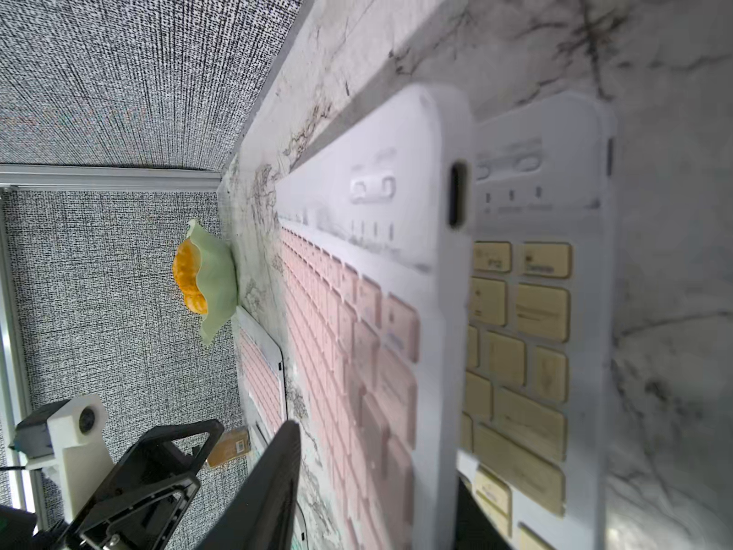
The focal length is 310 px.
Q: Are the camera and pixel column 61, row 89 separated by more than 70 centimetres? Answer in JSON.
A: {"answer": false}
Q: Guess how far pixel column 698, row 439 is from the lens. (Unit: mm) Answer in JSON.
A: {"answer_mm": 72}
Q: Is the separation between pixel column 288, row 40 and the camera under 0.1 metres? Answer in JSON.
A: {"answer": false}
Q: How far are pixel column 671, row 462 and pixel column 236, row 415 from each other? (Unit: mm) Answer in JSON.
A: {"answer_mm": 875}
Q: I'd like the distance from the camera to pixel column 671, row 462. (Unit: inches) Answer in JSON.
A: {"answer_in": 3}
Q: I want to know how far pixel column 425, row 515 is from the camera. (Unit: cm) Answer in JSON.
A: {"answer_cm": 6}
